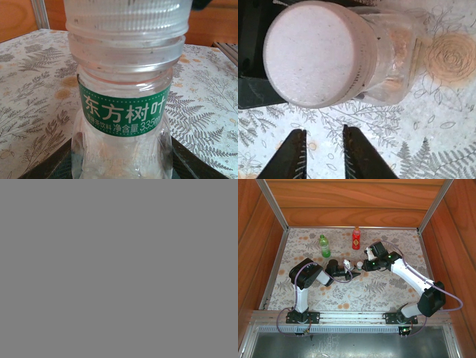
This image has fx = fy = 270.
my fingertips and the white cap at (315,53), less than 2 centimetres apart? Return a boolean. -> False
